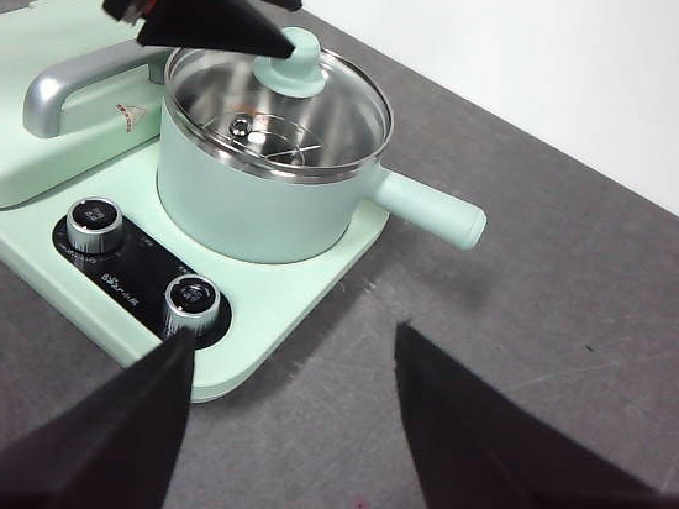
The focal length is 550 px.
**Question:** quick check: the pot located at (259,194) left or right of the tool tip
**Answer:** left

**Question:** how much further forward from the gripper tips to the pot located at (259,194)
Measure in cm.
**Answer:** 21.7 centimetres

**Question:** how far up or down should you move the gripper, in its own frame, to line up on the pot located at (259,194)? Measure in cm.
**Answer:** 4.2 centimetres down

